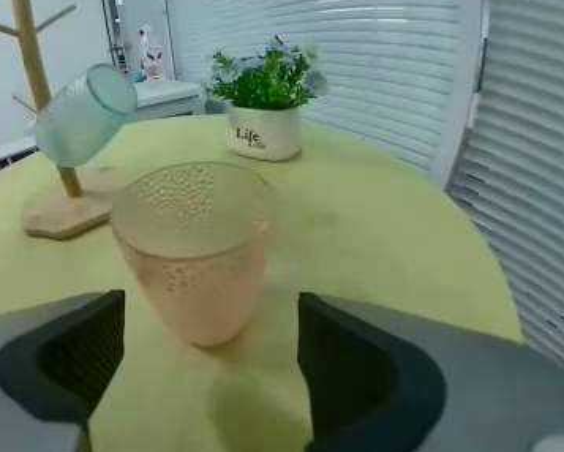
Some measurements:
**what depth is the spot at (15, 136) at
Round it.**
Approximately 59 in.

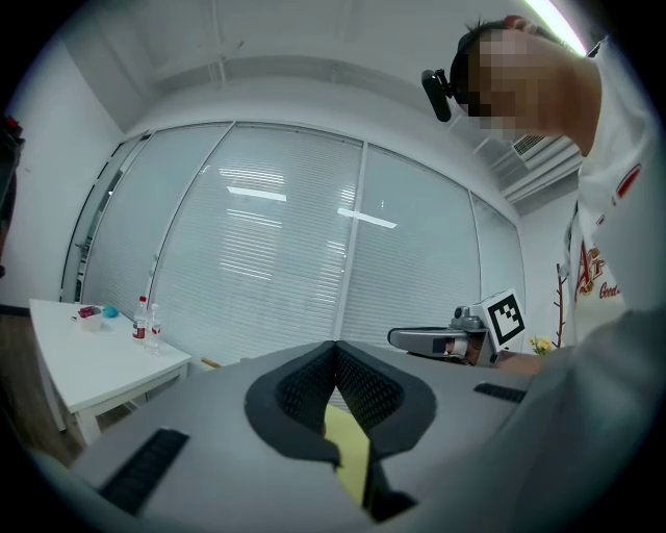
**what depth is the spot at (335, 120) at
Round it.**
Approximately 41 in.

